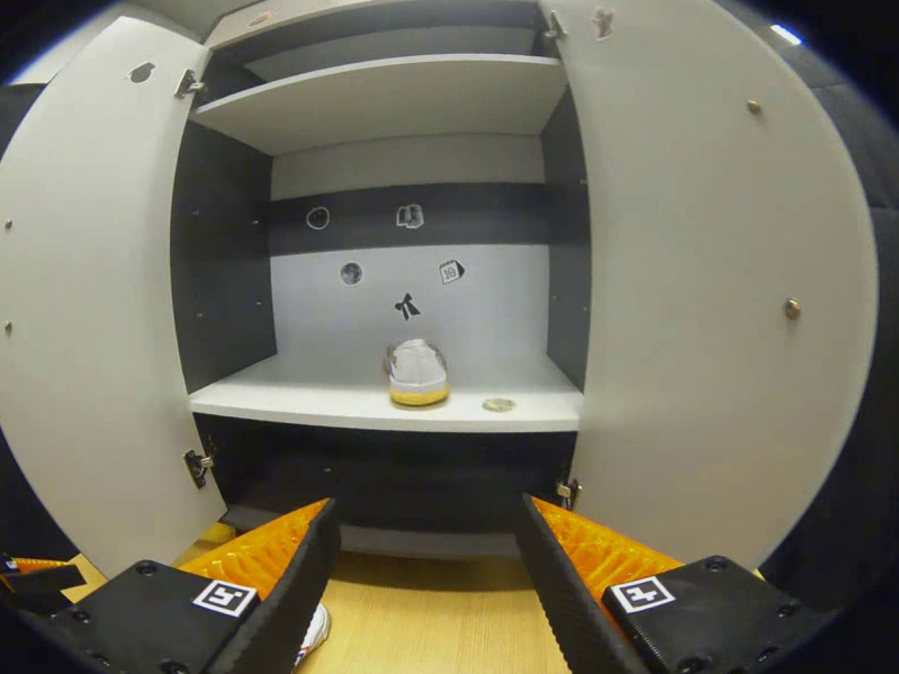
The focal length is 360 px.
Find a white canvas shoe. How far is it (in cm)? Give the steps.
Location: (428, 379)
Endpoints: (390, 376), (445, 367)
Span in pixels = sqrt((445 - 390)**2 + (376 - 367)**2) = 56 px
Real span ~ 5.7 cm
Distance from the camera = focal length * real span / span in pixels = 360 * 5.7 / 56 = 36.6 cm
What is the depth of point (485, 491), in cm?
48.3
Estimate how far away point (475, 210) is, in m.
0.541
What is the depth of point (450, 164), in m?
0.523
